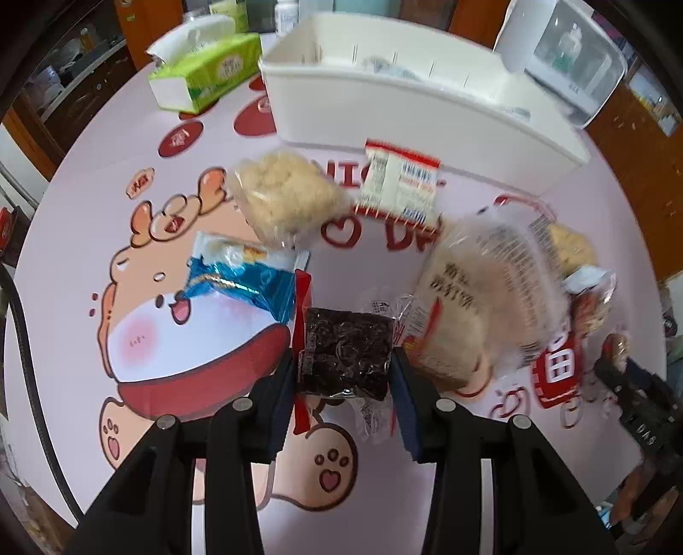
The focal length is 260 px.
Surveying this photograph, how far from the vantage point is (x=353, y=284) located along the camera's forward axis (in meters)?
0.178

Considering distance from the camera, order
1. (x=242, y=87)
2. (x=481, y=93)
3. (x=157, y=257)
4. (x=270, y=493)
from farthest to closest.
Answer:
1. (x=481, y=93)
2. (x=242, y=87)
3. (x=157, y=257)
4. (x=270, y=493)

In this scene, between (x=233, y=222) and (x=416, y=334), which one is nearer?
(x=416, y=334)

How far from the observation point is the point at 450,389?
155 millimetres

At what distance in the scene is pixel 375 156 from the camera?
7.57 inches

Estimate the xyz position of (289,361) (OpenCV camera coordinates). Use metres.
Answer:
(-0.021, 0.030, 0.103)

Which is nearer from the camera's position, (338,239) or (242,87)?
(338,239)

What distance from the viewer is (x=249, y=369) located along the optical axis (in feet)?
0.507

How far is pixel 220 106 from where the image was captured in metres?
0.237

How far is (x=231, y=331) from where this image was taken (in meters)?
0.161

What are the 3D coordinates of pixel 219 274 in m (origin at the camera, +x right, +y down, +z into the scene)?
(-0.073, -0.009, 0.148)

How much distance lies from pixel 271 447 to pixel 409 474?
0.127m

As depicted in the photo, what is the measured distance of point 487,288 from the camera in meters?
0.146

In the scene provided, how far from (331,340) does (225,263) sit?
0.086m

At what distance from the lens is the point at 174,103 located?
21.9 centimetres

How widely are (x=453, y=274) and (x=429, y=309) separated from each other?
0.033 meters

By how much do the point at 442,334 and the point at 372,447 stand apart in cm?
8.5

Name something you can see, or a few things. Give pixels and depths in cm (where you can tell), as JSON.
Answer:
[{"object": "dark bar", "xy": [346, 350], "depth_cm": 11.2}, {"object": "table", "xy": [64, 239]}, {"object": "bin", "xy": [427, 124], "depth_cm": 17.1}]
